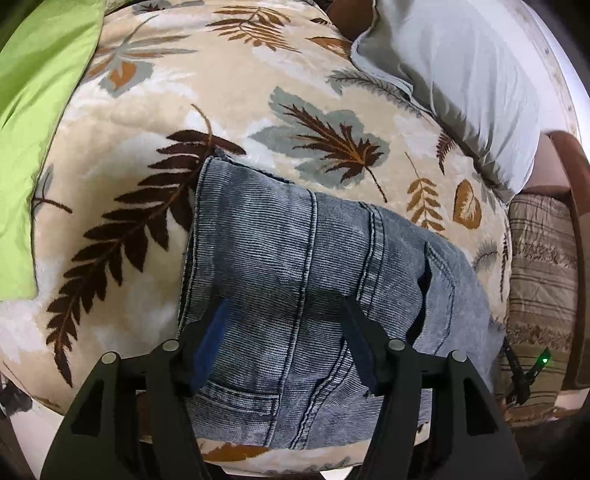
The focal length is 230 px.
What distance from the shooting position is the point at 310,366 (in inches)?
4.45

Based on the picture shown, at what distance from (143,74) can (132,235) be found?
162mm

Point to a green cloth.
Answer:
[33,110]

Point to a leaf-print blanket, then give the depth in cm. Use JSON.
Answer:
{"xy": [155, 147], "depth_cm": 13.7}

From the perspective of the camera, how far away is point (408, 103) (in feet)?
1.031

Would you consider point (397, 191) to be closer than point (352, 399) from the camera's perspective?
No

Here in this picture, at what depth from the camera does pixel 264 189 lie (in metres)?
0.125

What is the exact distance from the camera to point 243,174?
5.00 inches

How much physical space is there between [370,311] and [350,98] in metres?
0.259

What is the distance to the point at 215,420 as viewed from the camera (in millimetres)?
95

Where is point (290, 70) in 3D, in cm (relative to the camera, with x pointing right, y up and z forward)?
(0.6, 20.1, 21.3)

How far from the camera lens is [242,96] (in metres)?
0.179

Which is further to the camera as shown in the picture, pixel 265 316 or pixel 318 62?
pixel 318 62

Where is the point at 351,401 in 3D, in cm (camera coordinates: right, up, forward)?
(4.5, -10.8, 11.9)

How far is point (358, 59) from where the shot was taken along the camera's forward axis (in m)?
0.277

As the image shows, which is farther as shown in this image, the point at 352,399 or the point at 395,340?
the point at 352,399

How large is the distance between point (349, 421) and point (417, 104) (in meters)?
0.488

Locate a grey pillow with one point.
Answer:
(460, 81)

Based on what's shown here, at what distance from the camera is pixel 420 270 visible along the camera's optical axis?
137 millimetres

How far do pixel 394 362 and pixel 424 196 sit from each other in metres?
0.271
